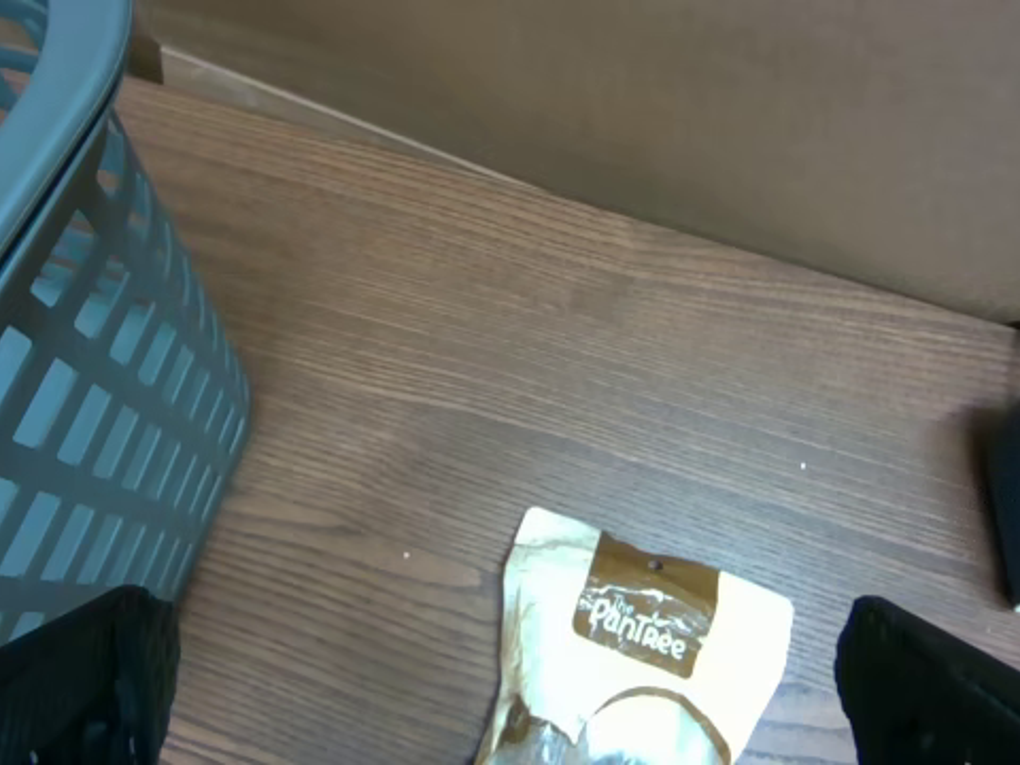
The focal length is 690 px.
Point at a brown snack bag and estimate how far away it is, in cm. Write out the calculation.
Location: (647, 638)
Opposite edges: (502, 635), (781, 677)
Size in pixels = sqrt((781 - 502)**2 + (677 - 635)**2) = 282 px
True size ~ 14.9 cm
Distance = focal length * true size / size in pixels = 690 * 14.9 / 282 = 36.5 cm
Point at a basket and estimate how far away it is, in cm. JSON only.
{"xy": [32, 381], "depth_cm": 18.5}
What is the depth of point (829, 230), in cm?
44.2
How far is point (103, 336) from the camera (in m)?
0.214
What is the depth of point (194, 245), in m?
0.464
